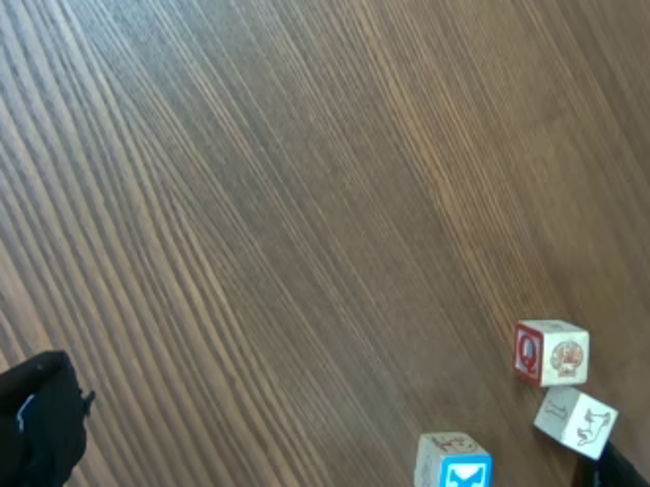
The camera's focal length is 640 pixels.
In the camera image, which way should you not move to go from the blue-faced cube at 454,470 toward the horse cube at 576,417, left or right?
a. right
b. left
b

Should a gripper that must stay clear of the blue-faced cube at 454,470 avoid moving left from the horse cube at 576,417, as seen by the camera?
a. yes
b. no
a

